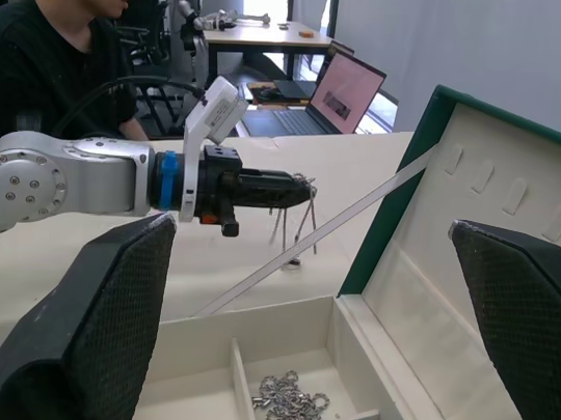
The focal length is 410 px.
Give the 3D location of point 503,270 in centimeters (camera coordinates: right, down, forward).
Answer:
(4.4, 1.2, 8.0)

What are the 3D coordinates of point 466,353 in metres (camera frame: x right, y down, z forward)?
(0.103, 0.079, 0.224)

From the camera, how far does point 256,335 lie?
30.2 cm

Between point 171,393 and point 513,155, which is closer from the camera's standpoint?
point 513,155

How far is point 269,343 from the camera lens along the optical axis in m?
0.309

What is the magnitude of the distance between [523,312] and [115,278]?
7.3cm

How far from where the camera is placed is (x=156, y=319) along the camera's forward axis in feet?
0.289

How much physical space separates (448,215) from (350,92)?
101.0 centimetres

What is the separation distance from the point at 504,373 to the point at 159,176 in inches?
10.82

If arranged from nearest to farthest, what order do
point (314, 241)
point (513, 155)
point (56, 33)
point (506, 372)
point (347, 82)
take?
1. point (506, 372)
2. point (513, 155)
3. point (314, 241)
4. point (56, 33)
5. point (347, 82)

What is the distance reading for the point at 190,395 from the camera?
28.9 centimetres

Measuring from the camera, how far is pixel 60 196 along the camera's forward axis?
0.943 feet

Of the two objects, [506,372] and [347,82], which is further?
[347,82]

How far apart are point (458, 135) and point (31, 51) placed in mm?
877

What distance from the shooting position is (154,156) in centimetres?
31.7

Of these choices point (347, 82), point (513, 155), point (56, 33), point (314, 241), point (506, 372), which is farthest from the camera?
point (347, 82)

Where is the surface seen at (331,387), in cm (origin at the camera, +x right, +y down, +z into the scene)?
(3.8, 13.0, 30.0)

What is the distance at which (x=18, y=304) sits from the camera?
0.359 metres

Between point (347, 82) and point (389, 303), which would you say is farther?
point (347, 82)

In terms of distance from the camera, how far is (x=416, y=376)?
25.7cm

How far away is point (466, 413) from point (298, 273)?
0.732ft

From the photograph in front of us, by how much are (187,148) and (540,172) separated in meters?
0.225

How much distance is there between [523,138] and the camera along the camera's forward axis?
0.688ft
